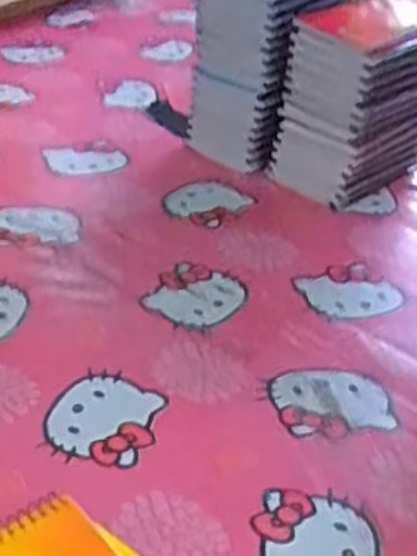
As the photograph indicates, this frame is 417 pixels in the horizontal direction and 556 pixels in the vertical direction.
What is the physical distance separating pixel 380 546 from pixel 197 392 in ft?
0.548

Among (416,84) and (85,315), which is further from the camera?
(416,84)

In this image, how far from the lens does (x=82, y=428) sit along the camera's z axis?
594mm

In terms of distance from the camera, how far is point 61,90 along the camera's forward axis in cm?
109.5

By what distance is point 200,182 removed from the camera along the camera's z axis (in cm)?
88.4

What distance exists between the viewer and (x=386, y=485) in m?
0.567

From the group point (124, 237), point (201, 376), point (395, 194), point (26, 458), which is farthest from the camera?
point (395, 194)

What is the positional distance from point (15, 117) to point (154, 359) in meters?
0.474

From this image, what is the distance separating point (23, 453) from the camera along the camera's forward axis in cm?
57.3

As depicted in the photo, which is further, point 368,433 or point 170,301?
point 170,301

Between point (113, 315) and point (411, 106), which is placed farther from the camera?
point (411, 106)

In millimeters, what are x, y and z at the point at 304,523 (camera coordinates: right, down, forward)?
(56, 144, 537)

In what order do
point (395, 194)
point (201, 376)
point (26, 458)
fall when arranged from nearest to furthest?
point (26, 458)
point (201, 376)
point (395, 194)

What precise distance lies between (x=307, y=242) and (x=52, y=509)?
406mm

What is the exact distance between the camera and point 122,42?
1.216 m

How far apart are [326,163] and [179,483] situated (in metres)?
0.392

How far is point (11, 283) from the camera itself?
733 mm

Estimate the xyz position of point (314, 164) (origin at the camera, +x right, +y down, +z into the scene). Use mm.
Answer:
(98, -104, 857)

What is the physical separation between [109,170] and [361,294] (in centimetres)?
30.4

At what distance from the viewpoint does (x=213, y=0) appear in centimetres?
86.2

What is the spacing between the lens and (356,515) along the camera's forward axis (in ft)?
1.780

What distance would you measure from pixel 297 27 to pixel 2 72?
1.472ft

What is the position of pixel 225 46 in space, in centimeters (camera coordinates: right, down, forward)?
(1.6, -21.8, 88.9)
